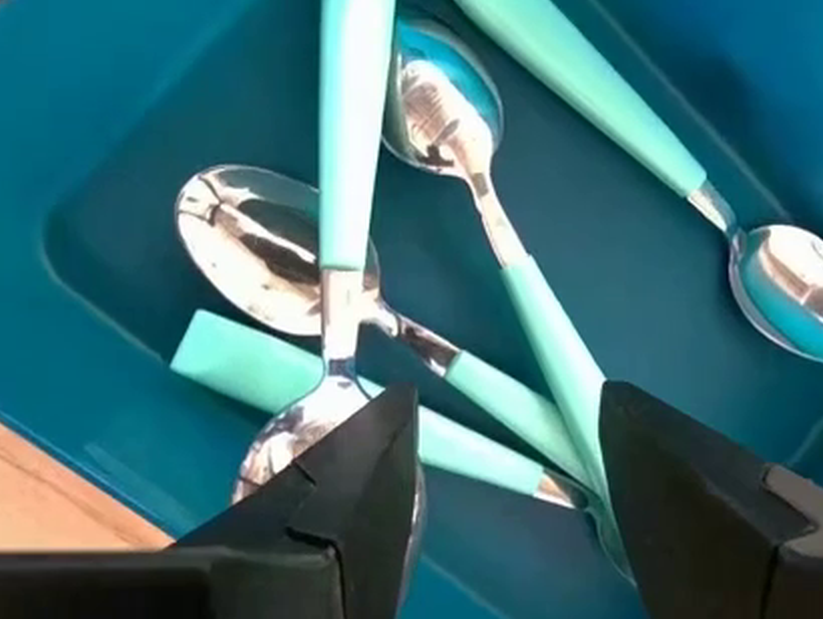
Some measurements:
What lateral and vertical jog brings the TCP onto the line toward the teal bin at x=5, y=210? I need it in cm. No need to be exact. 12 centimetres to the left, 2 centimetres up
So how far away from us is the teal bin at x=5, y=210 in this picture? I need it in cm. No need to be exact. about 16 centimetres
